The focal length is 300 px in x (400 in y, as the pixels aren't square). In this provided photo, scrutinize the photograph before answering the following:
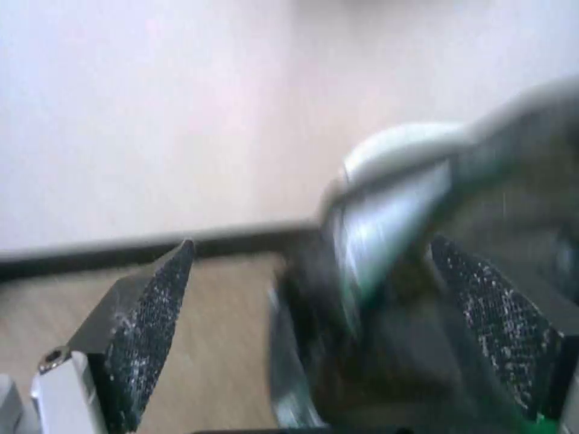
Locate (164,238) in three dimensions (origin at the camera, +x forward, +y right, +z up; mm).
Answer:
(606, -261, -29)

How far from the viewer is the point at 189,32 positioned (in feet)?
1.367

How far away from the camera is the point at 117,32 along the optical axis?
0.408 meters

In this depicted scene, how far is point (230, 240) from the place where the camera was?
24.07 inches

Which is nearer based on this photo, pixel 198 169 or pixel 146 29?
pixel 146 29

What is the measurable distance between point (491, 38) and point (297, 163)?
34.3cm

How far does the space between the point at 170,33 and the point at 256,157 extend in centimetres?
19.7

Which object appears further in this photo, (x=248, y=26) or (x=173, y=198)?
(x=173, y=198)

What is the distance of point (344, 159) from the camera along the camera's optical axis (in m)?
0.547

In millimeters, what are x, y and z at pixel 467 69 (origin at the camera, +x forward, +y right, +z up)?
(479, 289, 185)

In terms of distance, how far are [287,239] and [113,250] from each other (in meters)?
0.364

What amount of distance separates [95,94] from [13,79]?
0.358 ft

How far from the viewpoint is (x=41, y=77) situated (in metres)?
0.428

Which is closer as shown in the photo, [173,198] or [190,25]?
[190,25]

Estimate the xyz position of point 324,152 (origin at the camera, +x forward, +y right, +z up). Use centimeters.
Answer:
(53.7, 6.1, 9.2)

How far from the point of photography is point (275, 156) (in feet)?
1.749

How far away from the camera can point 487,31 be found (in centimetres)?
45.0

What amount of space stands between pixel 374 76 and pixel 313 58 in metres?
0.104

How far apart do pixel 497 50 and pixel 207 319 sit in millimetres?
584

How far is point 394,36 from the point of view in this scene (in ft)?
1.464

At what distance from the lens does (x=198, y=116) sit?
1.581 ft
